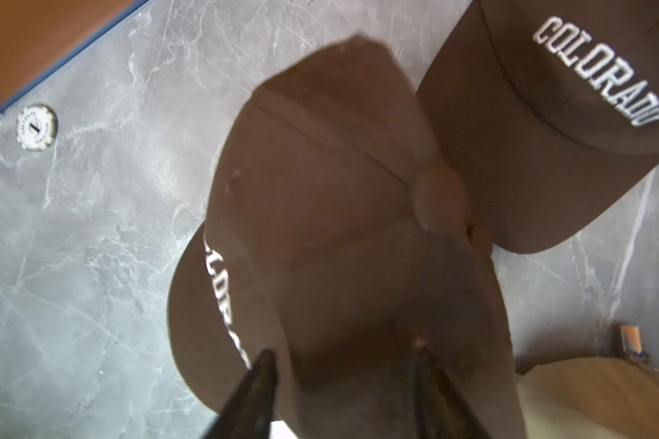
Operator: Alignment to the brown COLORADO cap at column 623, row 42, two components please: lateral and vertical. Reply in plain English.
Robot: 13.6 cm right and 7.9 cm up in the gripper frame.
